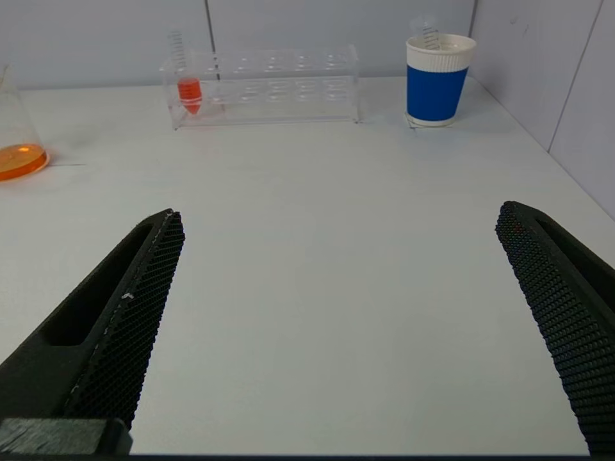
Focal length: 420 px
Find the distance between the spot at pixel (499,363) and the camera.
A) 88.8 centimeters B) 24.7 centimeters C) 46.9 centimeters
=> B
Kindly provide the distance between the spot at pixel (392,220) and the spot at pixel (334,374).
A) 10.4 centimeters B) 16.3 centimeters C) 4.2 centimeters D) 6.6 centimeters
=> B
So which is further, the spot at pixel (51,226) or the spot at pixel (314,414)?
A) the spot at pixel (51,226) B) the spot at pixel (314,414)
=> A
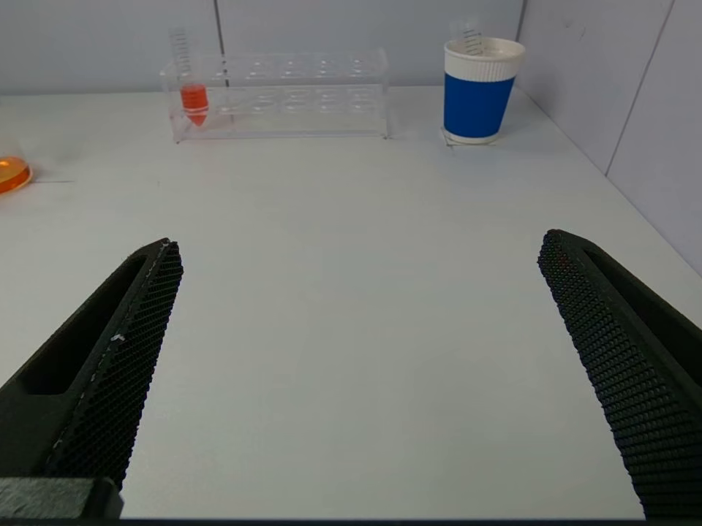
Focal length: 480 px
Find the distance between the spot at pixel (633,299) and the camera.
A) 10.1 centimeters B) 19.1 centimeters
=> A
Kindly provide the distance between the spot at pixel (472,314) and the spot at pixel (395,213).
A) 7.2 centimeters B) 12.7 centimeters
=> B
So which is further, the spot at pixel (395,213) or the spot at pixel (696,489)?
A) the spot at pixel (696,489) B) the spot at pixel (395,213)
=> B
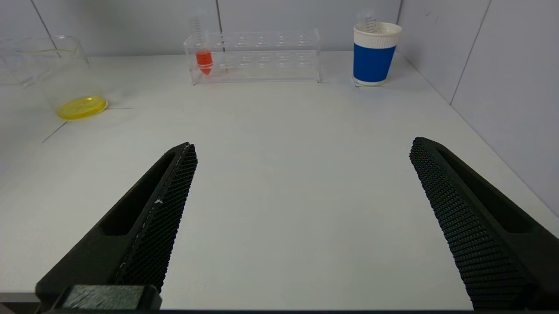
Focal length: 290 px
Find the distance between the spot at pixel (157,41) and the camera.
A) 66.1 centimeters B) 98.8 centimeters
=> A
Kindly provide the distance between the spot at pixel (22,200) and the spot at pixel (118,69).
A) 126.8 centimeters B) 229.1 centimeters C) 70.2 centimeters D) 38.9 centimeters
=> D
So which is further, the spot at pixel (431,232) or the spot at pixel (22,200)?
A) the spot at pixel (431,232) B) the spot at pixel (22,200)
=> B
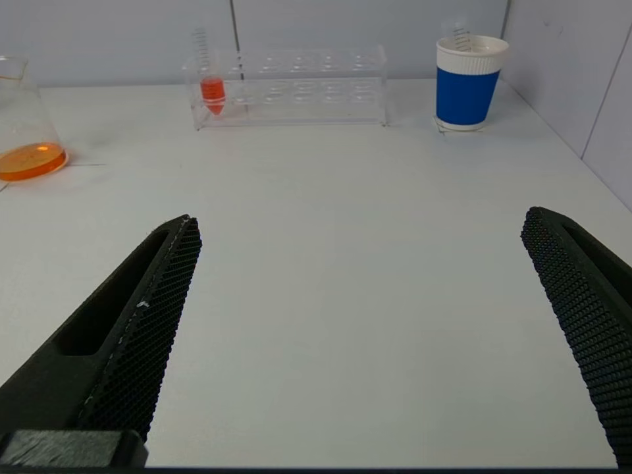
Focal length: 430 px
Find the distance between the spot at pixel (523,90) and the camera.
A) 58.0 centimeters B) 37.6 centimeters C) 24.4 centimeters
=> A
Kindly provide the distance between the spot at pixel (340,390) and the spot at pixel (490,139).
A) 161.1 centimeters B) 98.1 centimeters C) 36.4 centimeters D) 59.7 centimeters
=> C
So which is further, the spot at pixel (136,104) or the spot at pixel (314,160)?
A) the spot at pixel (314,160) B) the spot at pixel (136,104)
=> B
